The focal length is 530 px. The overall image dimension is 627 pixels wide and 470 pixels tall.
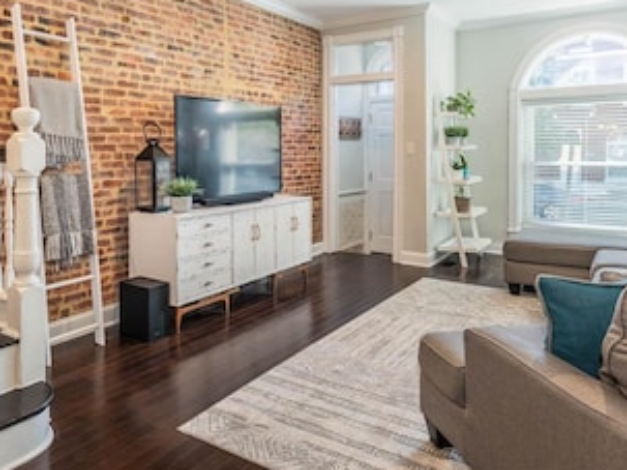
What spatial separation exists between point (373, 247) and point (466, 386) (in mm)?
4548

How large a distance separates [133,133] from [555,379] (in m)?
3.19

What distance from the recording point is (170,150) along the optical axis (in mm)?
4078

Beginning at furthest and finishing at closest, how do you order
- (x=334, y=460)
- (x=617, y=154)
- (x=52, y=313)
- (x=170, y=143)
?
(x=617, y=154) → (x=170, y=143) → (x=52, y=313) → (x=334, y=460)

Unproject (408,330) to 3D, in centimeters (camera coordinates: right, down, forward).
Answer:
(63, 62, 378)

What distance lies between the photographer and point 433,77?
558 cm

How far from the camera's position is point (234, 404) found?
8.87 ft

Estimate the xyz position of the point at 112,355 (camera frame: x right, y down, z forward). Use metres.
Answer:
(-1.24, 0.71, 3.26)

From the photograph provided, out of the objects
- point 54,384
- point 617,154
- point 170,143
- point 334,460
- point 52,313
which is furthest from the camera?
point 617,154

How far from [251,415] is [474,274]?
3.41 meters

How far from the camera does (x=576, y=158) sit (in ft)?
19.5

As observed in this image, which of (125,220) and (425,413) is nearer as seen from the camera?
(425,413)

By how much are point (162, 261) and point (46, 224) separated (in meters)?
0.82

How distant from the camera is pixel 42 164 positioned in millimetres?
2254

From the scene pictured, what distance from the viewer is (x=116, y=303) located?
12.4 feet

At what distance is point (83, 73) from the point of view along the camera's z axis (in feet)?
11.0

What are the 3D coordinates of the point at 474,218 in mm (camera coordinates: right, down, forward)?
(1787, -234, 6124)

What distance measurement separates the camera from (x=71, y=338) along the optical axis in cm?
347

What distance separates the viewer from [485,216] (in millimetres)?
6432

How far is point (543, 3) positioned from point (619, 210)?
7.63 feet

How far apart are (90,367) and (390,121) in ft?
15.0

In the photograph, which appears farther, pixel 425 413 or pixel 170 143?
pixel 170 143

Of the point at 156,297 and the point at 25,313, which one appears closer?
the point at 25,313
